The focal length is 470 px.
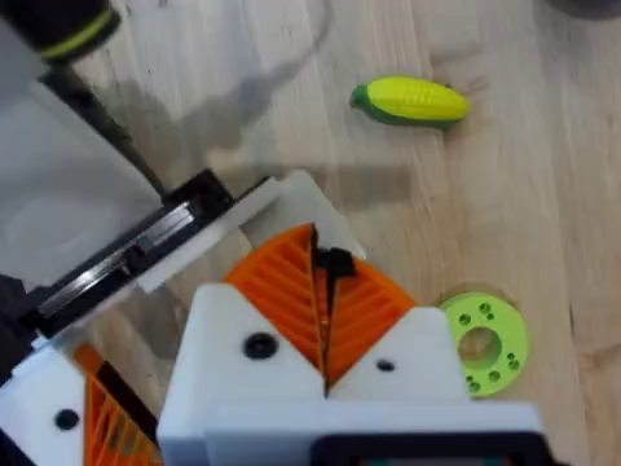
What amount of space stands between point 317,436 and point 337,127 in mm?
311

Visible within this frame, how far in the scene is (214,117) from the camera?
376 millimetres

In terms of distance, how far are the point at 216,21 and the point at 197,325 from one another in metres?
0.298

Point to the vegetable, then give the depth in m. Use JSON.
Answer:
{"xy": [410, 99], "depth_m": 0.355}

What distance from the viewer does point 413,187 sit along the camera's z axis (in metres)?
0.395

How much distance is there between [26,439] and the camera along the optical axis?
209mm

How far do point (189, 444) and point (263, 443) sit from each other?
2.0cm

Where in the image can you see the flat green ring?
(485, 339)

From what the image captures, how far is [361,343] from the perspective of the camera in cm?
15.3

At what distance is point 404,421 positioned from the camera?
0.101 m

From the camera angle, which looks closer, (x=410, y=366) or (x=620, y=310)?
(x=410, y=366)

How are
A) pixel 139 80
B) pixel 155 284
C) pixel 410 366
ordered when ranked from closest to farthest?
pixel 410 366
pixel 155 284
pixel 139 80

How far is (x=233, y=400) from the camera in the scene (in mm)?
119

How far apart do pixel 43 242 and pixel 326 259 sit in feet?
0.327

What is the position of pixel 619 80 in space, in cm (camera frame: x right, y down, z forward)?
(26.2, -12.9, 39.6)

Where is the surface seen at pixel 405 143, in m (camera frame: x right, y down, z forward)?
(0.078, -0.074, 0.389)

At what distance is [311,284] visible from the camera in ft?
0.556

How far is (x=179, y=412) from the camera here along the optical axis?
0.116 metres

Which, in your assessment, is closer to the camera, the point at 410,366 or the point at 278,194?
the point at 410,366
